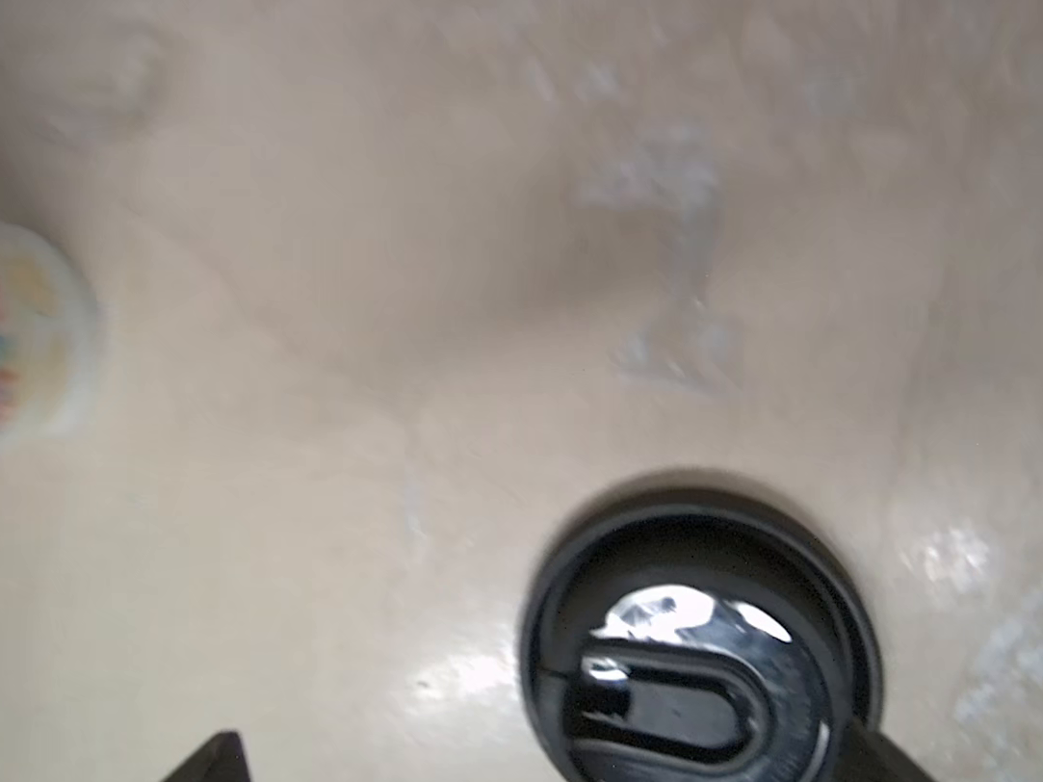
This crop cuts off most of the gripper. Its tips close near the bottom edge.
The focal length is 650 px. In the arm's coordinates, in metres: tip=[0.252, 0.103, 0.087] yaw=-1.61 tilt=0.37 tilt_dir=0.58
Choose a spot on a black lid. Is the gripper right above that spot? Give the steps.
Black lid: pixel (696, 638)
Where the gripper would land: (608, 592)
Error right in the image ≈ 0.021 m
Error up in the image ≈ -0.008 m
Image right, in the arm's axes = (cos(yaw), sin(yaw)) = (cos(-1.61), sin(-1.61)) = (-0.039, -0.999)
Image up, in the arm's axes = (-sin(yaw), cos(yaw)) = (0.999, -0.039)
Move = error right · image right + error up · image up = 0.021 · (-0.039, -0.999) + (-0.008) · (0.999, -0.039) = (-0.009, -0.021) m
New position = tip + move = (0.252, 0.103) + (-0.009, -0.021) = (0.243, 0.082) m
Length of the move = √((-0.009)² + (-0.021)²) = 0.023 m
Lined up (within 0.02 m)? 0.023 ≥ 0.02, so no
